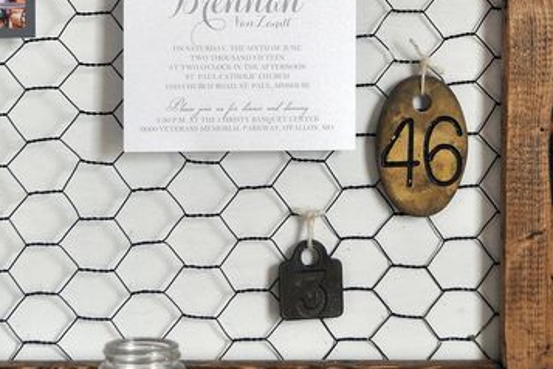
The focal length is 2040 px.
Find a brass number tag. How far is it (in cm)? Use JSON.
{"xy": [422, 146], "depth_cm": 109.9}
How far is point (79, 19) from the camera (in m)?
1.101
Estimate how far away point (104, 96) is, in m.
1.103
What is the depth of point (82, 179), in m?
1.103
